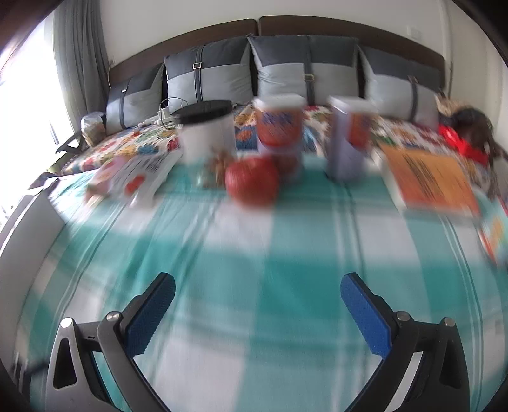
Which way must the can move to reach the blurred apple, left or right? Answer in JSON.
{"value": "left"}
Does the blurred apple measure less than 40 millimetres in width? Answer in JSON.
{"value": false}
